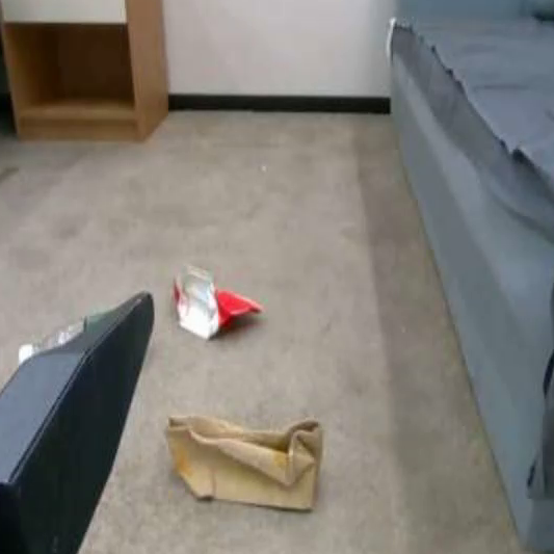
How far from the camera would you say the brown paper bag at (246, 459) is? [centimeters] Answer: Approx. 57 cm.
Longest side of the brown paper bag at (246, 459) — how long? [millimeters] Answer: Approx. 173 mm.
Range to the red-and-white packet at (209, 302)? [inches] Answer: Approx. 33 in.
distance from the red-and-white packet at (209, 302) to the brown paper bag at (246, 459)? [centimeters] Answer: Approx. 29 cm.
